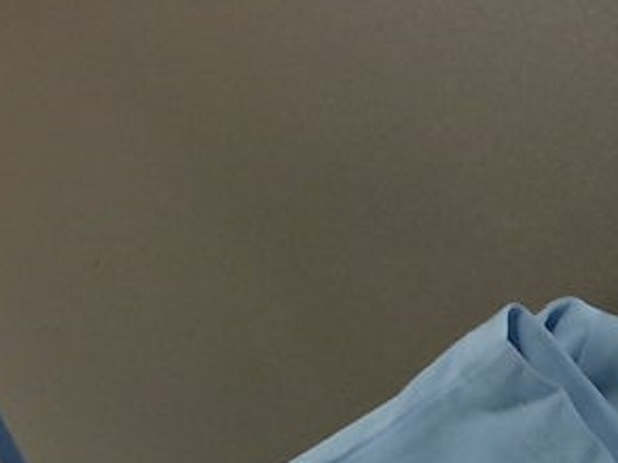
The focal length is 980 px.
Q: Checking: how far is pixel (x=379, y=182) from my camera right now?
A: Somewhere near 32.7 cm.
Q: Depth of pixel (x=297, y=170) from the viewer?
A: Looks like 34.3 cm.
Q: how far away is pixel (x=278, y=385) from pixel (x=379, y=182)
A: That's roughly 7.7 cm.
